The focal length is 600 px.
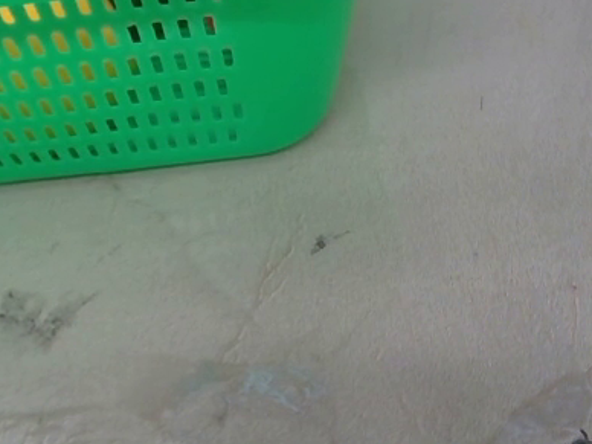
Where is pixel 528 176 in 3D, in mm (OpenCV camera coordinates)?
(83, -16, 222)

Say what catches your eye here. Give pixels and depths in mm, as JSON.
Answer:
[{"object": "bright green plastic basket", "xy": [83, 74], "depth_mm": 184}]

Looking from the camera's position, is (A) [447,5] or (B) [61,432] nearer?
(B) [61,432]

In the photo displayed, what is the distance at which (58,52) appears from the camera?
174mm

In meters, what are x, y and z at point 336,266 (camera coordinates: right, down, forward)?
(0.013, 0.015, 0.200)

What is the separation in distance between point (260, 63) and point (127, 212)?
7.6 centimetres

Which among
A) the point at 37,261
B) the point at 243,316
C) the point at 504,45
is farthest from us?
the point at 504,45

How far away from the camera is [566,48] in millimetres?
275

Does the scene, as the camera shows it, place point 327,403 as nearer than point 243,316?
Yes

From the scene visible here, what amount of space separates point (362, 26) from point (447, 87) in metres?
0.06

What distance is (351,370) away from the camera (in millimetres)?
174

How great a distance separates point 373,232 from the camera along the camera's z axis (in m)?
0.21

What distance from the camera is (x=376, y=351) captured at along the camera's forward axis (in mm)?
177

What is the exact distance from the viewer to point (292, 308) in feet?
0.62

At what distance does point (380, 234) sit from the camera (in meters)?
0.21

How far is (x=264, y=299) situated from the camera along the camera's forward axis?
193 mm

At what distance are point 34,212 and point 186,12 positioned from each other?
0.354ft

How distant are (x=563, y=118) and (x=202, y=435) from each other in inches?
7.20
